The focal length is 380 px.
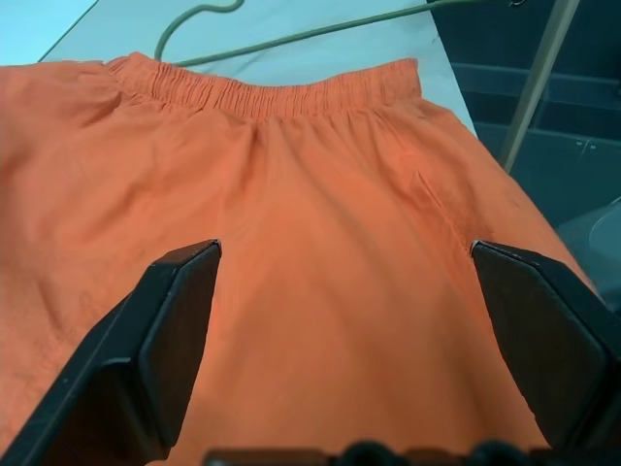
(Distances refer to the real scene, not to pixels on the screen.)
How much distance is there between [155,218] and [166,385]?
0.15m

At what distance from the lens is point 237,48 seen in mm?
337

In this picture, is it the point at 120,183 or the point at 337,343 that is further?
the point at 120,183

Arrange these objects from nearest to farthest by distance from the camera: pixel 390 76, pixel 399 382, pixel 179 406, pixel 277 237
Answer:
pixel 179 406
pixel 399 382
pixel 277 237
pixel 390 76

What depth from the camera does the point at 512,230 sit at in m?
0.15

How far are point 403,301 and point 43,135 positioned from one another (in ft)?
0.80

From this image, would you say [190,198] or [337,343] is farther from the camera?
[190,198]

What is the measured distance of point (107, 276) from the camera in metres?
0.18

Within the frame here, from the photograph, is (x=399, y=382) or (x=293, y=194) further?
(x=293, y=194)

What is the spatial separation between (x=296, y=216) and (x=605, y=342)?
0.14 metres

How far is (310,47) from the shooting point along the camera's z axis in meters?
0.32

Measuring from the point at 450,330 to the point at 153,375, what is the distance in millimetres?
110

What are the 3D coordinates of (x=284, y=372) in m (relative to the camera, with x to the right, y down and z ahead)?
(-0.008, 0.050, 0.138)

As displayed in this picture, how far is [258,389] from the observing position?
0.444 feet

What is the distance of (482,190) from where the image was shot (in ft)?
0.55

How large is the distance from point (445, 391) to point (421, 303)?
35 millimetres

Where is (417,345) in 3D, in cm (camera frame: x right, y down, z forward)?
(4.0, 4.1, 13.9)

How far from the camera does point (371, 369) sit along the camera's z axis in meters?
0.14

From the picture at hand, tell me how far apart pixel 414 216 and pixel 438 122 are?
0.07 metres

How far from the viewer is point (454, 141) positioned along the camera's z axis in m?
0.19

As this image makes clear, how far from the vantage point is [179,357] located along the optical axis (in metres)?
0.07

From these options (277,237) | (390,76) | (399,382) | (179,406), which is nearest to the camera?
(179,406)

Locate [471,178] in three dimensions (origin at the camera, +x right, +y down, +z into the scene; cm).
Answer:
(7.4, -2.5, 17.2)
